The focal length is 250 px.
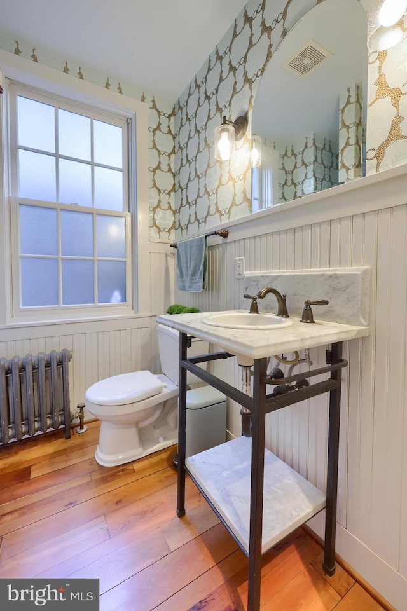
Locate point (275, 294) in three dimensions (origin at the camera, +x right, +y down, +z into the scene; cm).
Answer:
(29, -4, 102)

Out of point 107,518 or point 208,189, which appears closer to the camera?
point 107,518

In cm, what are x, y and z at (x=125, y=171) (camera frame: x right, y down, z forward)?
(-64, -110, 208)

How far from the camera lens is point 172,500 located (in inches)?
47.4

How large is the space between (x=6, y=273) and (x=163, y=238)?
44.1 inches

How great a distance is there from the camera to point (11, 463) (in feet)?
4.76

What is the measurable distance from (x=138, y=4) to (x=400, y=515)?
2.51m

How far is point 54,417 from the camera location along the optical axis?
1.65 m

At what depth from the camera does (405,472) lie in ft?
2.46

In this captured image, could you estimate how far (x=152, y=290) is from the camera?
2.13m

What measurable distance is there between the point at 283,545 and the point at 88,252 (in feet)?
6.72

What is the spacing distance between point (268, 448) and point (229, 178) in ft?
4.86

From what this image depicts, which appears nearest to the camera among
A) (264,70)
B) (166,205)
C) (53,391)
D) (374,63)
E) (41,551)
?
(374,63)

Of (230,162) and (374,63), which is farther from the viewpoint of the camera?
(230,162)

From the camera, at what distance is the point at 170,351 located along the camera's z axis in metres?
1.60

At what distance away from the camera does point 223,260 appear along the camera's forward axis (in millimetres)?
1554

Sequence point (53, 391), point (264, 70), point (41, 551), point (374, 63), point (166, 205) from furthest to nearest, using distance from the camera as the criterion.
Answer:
point (166, 205), point (53, 391), point (264, 70), point (41, 551), point (374, 63)

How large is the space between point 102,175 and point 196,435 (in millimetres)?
2007

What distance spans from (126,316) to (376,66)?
187cm

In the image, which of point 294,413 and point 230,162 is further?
point 230,162

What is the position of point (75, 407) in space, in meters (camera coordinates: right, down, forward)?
(-0.94, 0.74, 1.85)

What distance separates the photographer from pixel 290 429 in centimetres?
111

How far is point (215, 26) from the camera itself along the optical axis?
146 centimetres
